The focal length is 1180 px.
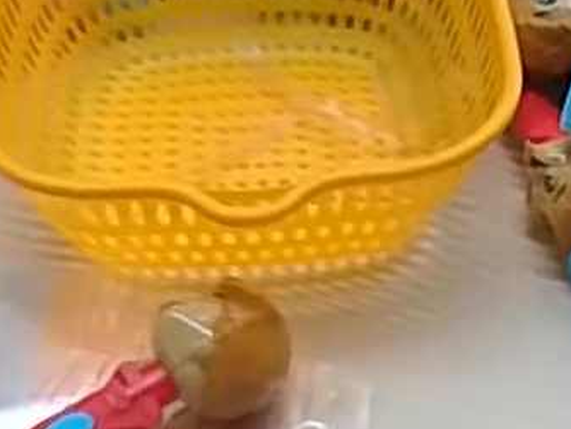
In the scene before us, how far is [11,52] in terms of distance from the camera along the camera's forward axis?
0.459 meters

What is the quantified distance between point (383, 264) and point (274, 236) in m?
0.061

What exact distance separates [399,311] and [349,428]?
0.059 m

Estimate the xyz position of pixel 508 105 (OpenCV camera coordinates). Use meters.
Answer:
(0.076, -0.038, 0.399)

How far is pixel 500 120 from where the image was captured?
39.4cm

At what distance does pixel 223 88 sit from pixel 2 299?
13.2 centimetres

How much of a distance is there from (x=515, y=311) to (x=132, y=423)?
152 millimetres

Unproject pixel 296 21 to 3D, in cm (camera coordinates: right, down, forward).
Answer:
(0.5, -8.9, 54.0)

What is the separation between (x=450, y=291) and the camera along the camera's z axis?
1.468 feet

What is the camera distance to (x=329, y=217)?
404 mm

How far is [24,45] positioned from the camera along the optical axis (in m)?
0.474

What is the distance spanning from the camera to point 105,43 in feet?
1.742

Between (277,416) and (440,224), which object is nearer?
(277,416)

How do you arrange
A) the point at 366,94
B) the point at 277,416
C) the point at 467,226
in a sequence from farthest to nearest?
the point at 366,94 > the point at 467,226 > the point at 277,416

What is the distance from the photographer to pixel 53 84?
48.4cm

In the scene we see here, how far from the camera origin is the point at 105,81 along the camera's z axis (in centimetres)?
52.4

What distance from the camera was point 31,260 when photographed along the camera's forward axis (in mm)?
476

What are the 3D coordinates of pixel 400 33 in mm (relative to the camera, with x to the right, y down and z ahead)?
(51, -81, 522)

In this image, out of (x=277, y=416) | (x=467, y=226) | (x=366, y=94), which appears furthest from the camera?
(x=366, y=94)

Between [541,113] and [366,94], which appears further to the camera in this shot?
[366,94]

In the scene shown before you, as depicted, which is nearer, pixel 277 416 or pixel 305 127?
pixel 277 416

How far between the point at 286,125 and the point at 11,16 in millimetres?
120

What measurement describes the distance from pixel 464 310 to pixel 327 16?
0.539ft
